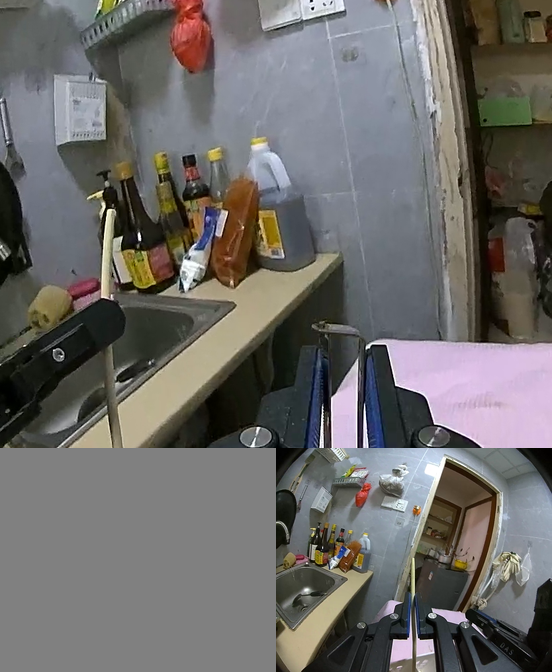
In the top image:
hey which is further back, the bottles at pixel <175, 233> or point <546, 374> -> The bottles at pixel <175, 233>, it's more distant.
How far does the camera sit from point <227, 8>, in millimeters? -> 775mm from the camera.
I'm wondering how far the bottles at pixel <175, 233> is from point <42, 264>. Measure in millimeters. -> roughly 319mm
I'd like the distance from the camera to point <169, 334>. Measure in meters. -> It's roughly 0.727m from the lens.
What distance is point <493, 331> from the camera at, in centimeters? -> I'd say 154.1cm.
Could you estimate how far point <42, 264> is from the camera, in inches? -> Somewhere near 31.5in.
